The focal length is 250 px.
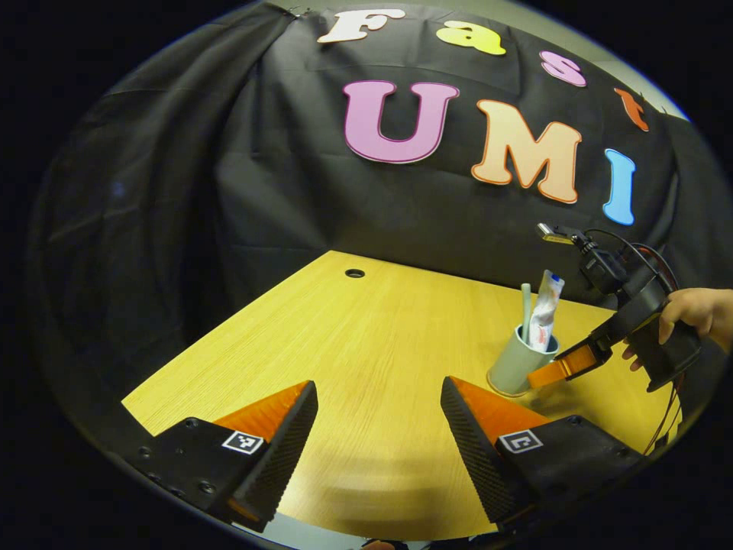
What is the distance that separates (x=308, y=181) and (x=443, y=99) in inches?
18.85

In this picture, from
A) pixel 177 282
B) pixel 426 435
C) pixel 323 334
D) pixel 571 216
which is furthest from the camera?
pixel 177 282

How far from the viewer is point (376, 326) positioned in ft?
1.517

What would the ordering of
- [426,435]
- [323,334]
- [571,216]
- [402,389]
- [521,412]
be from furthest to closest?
[571,216], [323,334], [402,389], [426,435], [521,412]

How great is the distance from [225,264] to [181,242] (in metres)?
0.220

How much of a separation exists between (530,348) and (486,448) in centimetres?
26.5

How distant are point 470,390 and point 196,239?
90.4 cm

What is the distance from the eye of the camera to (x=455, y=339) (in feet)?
1.442

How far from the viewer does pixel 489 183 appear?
56.6 cm

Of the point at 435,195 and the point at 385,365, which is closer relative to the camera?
the point at 385,365

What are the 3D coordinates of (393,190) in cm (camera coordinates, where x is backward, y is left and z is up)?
(-65.3, -7.4, 27.2)

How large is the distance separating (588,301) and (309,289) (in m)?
0.959

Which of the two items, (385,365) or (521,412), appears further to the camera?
(385,365)

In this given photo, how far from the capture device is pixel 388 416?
0.888ft

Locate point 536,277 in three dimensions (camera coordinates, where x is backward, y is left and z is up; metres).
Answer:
(-0.655, -0.548, -0.007)

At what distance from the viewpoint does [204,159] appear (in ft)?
1.897

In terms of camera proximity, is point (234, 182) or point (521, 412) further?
point (234, 182)

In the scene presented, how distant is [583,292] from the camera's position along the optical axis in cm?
61.5

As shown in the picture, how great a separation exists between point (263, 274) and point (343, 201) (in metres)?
0.413

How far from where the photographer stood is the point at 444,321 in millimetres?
498

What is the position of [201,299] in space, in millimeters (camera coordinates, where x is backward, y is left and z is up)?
(-797, 646, -102)

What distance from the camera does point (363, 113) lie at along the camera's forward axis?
541 millimetres

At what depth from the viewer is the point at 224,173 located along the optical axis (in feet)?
2.172
